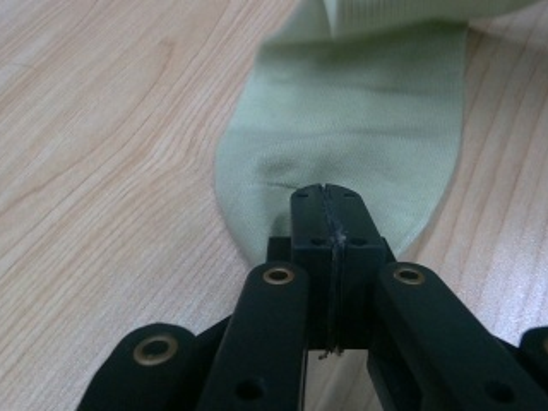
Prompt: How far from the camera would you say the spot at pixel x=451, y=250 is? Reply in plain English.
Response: From the lens, the spot at pixel x=451, y=250 is about 0.106 meters away.

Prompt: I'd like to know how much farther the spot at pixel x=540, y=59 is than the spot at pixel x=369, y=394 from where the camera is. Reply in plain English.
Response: The front-to-back separation from the spot at pixel x=369, y=394 back to the spot at pixel x=540, y=59 is 0.043 meters.

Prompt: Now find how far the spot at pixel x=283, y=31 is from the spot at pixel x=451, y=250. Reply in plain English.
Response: distance from the spot at pixel x=451, y=250 to the spot at pixel x=283, y=31 is roughly 0.107 meters

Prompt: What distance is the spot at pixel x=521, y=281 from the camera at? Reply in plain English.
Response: The distance from the camera to the spot at pixel x=521, y=281 is 0.099 meters.

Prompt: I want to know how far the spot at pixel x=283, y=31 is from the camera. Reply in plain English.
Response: The camera's distance to the spot at pixel x=283, y=31 comes out to 0.151 meters.

